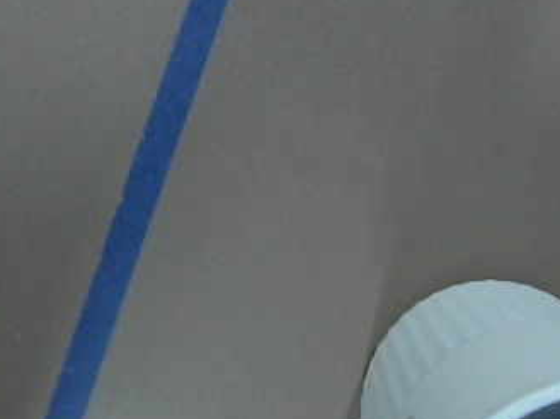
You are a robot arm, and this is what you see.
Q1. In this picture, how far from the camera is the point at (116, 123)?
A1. 221 mm

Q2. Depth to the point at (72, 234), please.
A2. 224 mm

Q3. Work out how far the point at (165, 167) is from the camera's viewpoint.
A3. 224 mm

